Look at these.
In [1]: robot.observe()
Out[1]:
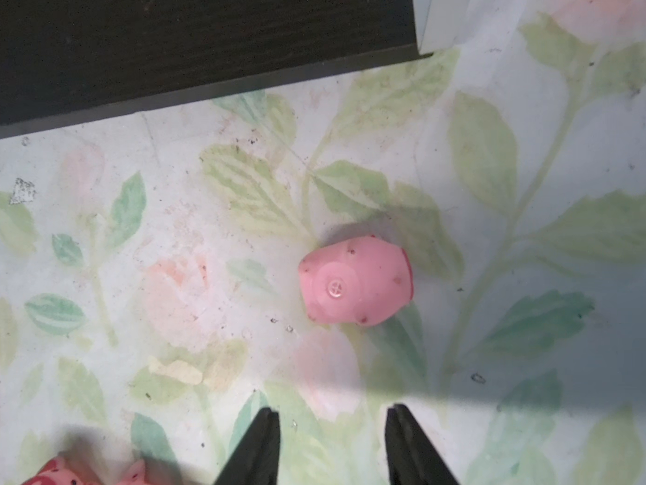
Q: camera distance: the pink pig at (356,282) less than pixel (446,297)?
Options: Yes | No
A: Yes
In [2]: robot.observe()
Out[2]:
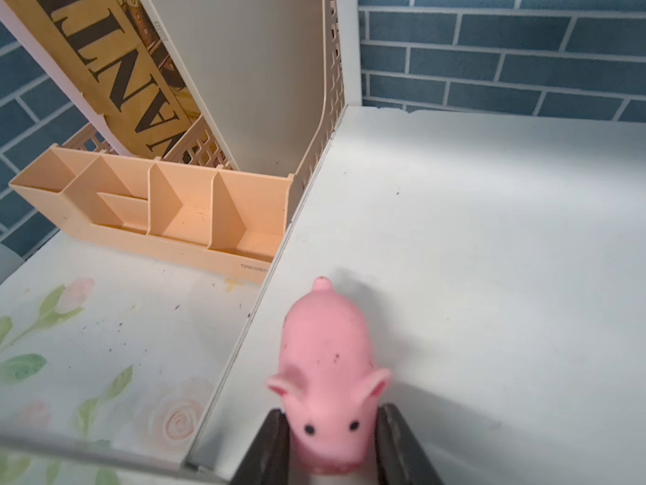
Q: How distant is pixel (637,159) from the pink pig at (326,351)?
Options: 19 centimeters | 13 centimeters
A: 19 centimeters
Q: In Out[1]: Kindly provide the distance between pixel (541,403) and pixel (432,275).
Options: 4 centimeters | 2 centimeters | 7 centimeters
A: 7 centimeters
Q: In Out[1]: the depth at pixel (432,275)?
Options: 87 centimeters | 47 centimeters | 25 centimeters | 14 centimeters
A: 14 centimeters
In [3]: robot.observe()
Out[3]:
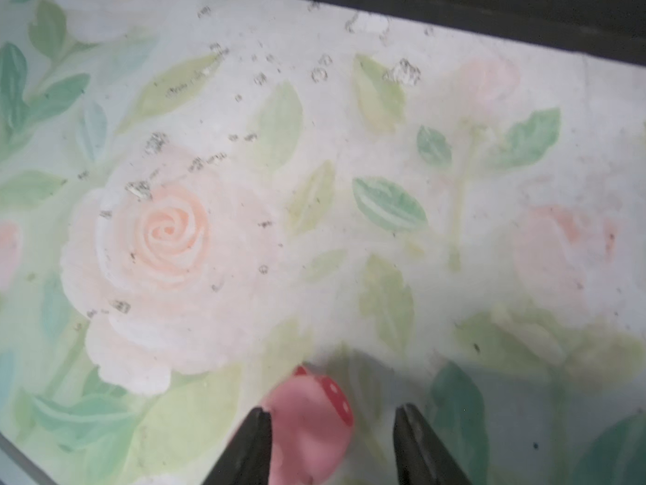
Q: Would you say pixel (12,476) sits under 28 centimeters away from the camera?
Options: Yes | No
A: Yes
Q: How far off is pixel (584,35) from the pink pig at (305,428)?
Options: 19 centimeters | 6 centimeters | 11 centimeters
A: 19 centimeters
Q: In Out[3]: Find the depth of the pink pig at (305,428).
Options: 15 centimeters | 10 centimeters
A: 10 centimeters
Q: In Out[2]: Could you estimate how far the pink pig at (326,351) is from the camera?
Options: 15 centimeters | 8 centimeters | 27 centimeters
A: 8 centimeters
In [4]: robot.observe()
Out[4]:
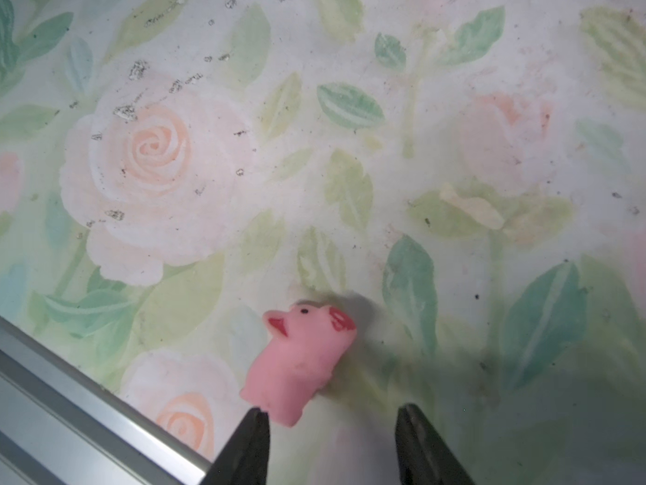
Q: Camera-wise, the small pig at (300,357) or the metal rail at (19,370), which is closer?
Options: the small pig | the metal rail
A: the small pig
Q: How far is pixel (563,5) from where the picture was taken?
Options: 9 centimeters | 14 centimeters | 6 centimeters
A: 14 centimeters
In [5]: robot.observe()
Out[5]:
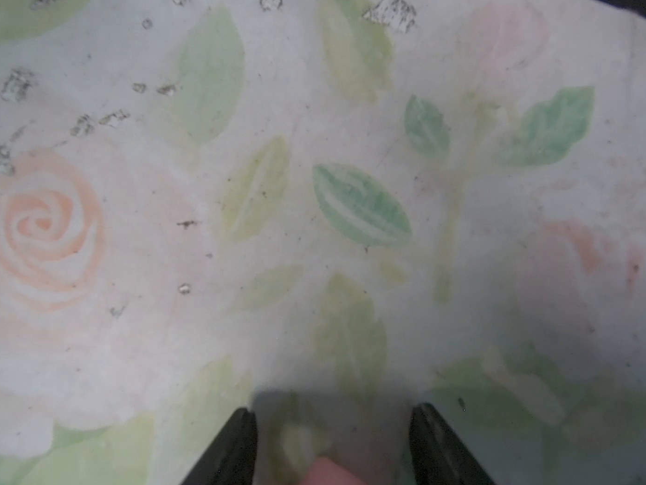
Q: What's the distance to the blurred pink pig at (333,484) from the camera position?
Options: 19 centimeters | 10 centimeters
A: 10 centimeters
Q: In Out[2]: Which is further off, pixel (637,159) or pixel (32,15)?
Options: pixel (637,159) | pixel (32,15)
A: pixel (32,15)
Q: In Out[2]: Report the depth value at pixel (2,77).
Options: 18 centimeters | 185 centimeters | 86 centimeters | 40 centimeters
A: 40 centimeters
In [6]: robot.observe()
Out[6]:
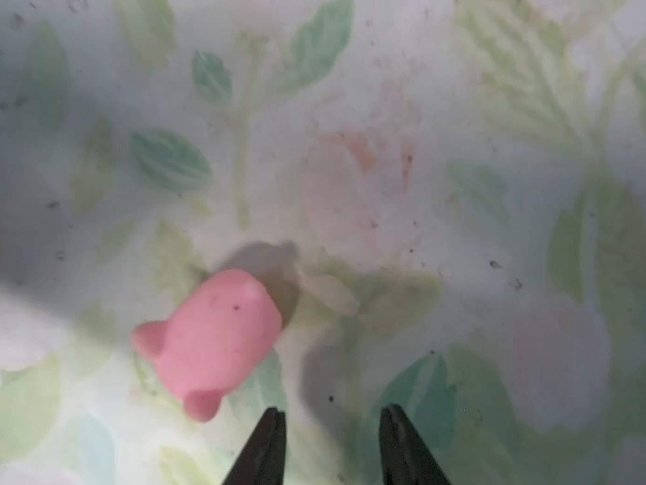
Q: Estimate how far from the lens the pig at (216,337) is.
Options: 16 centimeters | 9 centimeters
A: 9 centimeters
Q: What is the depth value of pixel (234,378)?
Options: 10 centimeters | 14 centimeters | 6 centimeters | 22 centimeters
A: 10 centimeters
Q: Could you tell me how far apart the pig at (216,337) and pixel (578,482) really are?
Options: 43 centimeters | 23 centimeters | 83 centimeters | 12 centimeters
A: 12 centimeters
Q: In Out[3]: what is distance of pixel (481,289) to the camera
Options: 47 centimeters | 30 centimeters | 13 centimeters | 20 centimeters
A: 13 centimeters
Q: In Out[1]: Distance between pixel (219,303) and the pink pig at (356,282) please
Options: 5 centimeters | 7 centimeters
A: 7 centimeters
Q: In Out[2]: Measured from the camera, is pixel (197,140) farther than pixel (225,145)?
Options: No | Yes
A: Yes
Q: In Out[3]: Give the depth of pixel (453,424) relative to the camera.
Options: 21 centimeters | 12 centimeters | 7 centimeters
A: 12 centimeters
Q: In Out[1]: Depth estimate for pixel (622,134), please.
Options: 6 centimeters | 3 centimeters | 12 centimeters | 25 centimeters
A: 12 centimeters
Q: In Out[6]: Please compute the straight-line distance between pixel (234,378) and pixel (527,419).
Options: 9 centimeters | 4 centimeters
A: 9 centimeters
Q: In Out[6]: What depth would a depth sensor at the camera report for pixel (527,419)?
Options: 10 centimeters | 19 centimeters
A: 10 centimeters
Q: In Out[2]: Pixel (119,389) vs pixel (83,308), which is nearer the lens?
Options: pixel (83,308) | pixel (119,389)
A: pixel (119,389)
